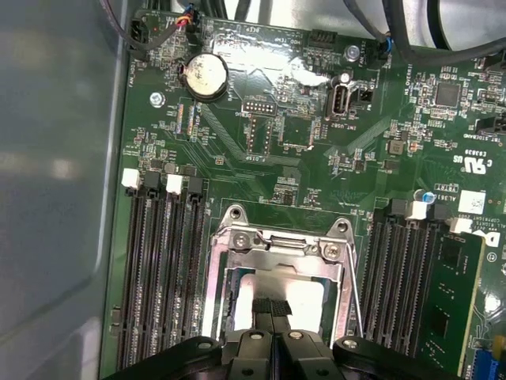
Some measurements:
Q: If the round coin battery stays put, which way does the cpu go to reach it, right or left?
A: Left.
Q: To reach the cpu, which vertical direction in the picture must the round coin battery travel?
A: Down.
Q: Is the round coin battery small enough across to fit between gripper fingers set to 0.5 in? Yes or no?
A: No.
